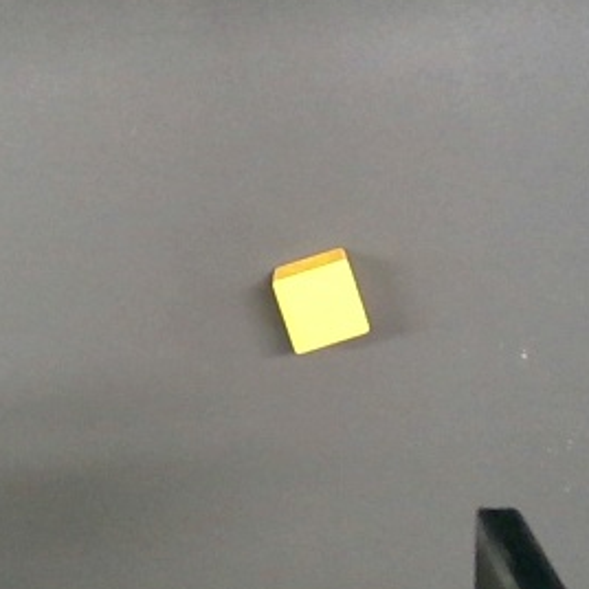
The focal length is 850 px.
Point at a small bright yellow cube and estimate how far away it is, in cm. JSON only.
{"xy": [315, 289], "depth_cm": 54.1}
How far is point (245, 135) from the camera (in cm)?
57.9
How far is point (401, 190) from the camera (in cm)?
58.2
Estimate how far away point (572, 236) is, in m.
0.583
